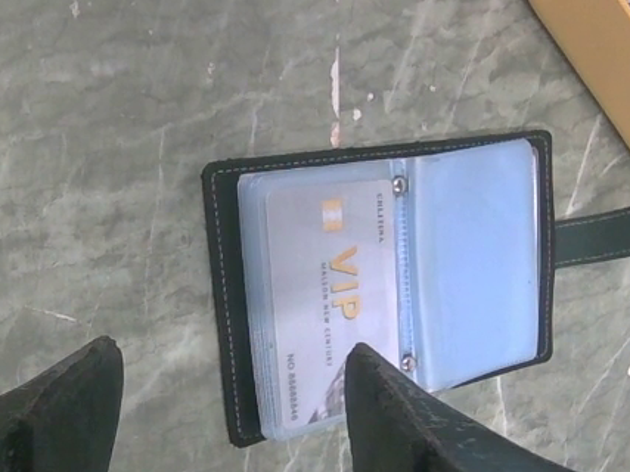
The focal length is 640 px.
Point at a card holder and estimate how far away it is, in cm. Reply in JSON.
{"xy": [444, 263], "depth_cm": 25.3}
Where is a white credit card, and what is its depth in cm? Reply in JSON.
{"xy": [331, 220], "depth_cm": 22.8}
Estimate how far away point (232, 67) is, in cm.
22.0
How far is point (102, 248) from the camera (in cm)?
21.2
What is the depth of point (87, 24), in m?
0.200
